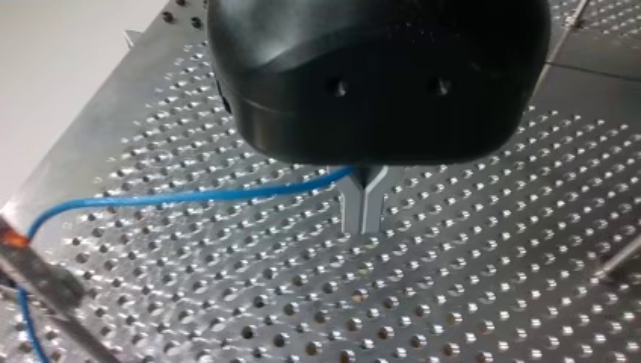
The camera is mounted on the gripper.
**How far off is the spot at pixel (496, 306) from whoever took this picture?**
295 millimetres

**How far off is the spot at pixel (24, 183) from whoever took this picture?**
330 millimetres

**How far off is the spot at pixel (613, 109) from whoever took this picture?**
409 millimetres

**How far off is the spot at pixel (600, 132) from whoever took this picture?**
392 millimetres

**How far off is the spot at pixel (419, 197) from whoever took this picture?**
345 millimetres

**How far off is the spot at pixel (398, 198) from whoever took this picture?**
339 millimetres

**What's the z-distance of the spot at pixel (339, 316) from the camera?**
284 millimetres

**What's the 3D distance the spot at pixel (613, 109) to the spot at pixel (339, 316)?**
315 millimetres

